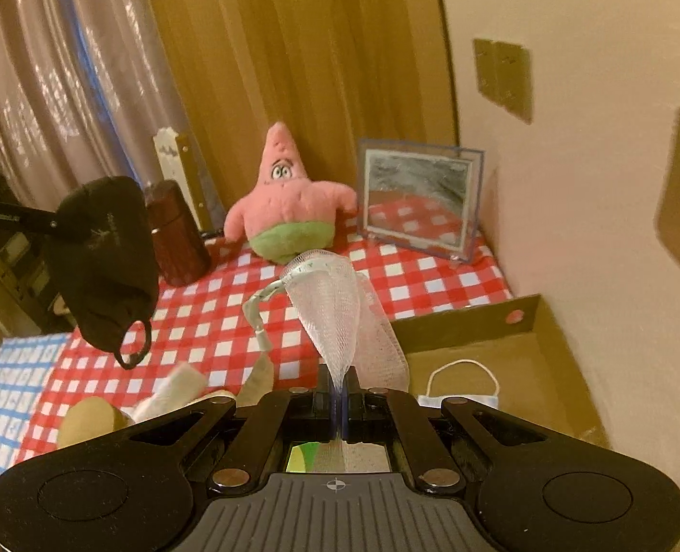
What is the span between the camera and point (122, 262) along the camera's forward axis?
0.264m

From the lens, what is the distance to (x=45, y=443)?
412 millimetres

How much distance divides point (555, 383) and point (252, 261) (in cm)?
55.7

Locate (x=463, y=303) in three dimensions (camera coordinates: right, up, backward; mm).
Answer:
(176, -38, -490)

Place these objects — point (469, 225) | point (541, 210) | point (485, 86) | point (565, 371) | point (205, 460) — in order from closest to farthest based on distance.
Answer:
point (205, 460) < point (565, 371) < point (541, 210) < point (485, 86) < point (469, 225)

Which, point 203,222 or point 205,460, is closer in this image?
point 205,460

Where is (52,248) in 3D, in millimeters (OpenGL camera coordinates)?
(-222, 23, -211)

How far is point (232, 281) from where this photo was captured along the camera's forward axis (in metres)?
0.650

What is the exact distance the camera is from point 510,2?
271 mm

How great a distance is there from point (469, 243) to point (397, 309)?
6.02 inches

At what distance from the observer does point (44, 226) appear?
0.193 m

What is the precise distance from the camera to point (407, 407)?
0.091 metres

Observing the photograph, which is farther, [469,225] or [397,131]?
[397,131]

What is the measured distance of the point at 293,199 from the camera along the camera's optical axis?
1.916ft

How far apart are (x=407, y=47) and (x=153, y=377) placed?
27.88 inches

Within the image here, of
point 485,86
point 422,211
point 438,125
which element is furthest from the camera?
point 438,125

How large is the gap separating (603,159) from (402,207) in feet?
1.247

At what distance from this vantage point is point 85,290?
0.246 metres

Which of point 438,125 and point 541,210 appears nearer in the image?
point 541,210

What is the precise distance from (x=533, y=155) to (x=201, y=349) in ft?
1.773

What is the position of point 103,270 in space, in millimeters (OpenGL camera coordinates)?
(-196, 6, -253)

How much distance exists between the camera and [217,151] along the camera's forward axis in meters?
0.663

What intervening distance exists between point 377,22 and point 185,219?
503 millimetres
